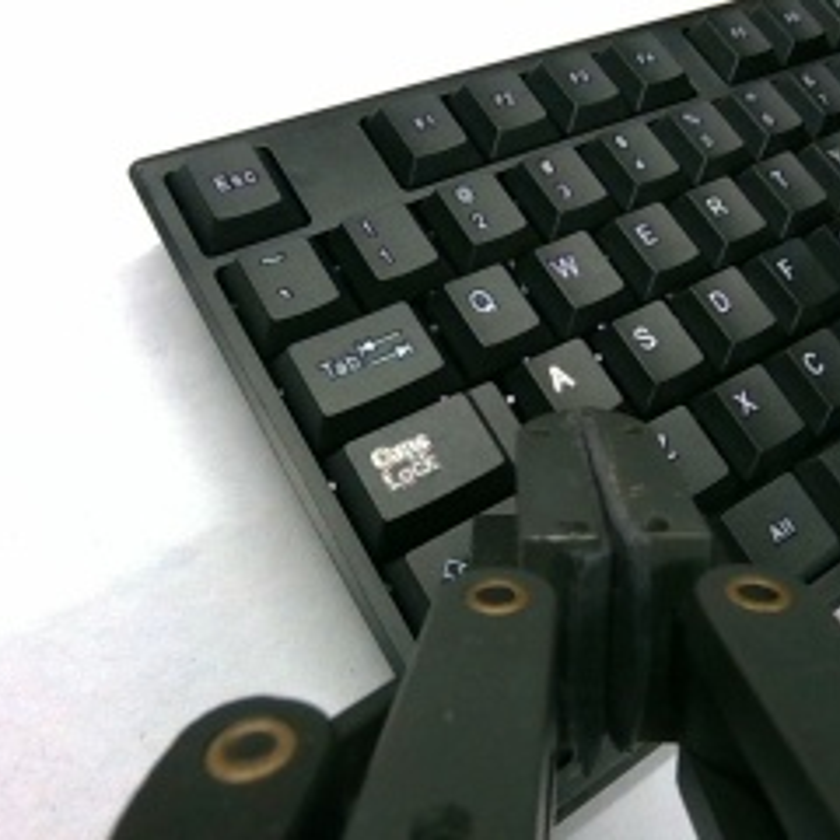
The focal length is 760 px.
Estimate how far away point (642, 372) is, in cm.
13.3
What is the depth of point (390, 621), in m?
0.109
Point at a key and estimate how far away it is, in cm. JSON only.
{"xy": [421, 470], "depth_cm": 11.7}
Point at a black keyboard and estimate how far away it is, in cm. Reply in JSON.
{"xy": [680, 222], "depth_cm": 15.6}
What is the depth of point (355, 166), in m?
0.143
